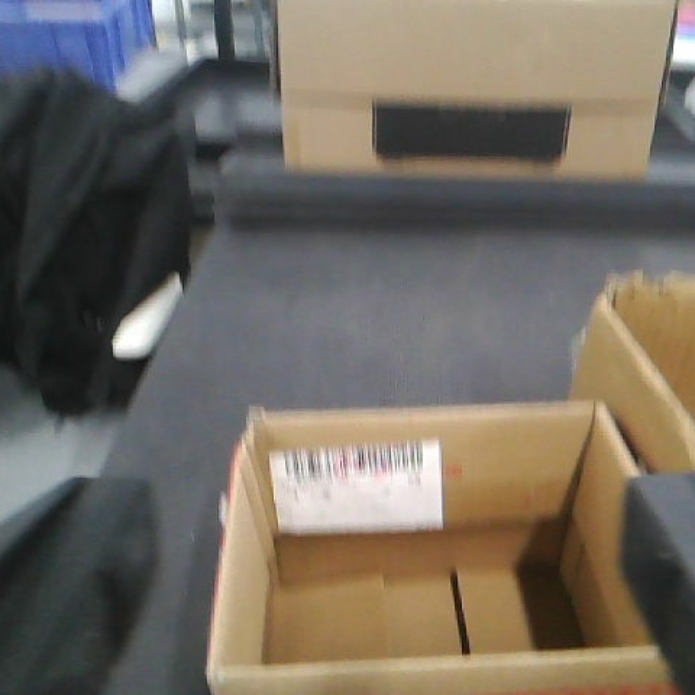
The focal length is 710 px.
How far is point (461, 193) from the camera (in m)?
0.90
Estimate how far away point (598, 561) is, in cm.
41.8
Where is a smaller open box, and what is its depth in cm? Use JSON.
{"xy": [416, 578], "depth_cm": 48.3}
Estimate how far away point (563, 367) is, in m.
0.68
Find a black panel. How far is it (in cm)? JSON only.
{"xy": [471, 133], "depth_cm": 88.0}
